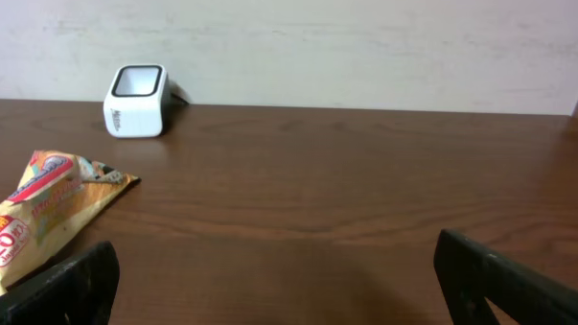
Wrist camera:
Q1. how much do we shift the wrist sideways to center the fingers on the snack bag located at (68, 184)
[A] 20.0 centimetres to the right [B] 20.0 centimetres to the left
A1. B

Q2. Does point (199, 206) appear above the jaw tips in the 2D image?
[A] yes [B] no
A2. A

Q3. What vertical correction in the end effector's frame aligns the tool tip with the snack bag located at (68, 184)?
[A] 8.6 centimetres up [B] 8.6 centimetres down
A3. B

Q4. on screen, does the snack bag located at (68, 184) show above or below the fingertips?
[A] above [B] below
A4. A

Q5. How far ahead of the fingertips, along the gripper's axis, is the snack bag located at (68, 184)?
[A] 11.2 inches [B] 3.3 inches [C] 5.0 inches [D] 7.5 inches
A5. D

